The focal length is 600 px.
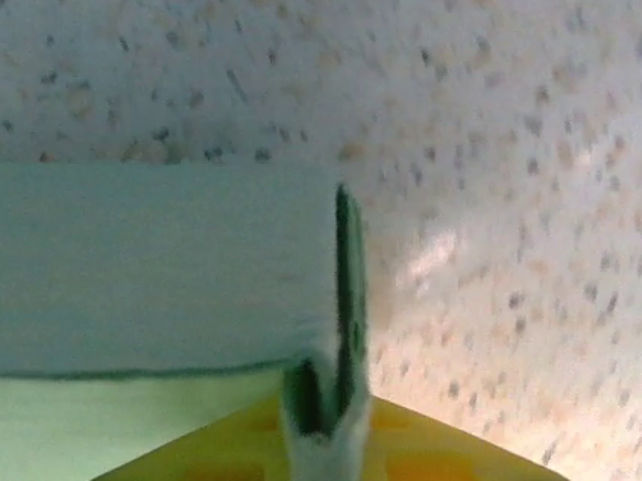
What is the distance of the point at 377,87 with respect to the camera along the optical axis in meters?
0.091

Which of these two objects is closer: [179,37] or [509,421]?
[179,37]

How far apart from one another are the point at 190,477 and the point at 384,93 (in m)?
0.060

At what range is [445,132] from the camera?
9.5 cm

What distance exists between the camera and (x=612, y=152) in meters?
0.099

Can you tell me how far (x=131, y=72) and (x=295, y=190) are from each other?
0.100ft

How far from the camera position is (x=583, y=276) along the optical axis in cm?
10.8

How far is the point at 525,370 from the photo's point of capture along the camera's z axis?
11.5 centimetres

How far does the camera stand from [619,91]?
0.095 m

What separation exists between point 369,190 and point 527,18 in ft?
0.118

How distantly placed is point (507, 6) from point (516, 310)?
53 mm

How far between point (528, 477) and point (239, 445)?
34 mm

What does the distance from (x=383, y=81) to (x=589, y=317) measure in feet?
0.198

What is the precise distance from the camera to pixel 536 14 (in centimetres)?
8.9

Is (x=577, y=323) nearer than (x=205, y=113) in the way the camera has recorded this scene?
No

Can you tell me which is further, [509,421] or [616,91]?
[509,421]

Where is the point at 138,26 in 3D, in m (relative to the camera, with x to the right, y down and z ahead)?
(-0.026, -0.031, 0.084)

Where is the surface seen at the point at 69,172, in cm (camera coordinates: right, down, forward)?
(-3.6, -1.0, 8.5)

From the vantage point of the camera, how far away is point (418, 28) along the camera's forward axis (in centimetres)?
8.8

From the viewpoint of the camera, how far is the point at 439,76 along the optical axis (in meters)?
0.091

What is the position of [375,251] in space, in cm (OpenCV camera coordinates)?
(0.9, 0.2, 10.2)
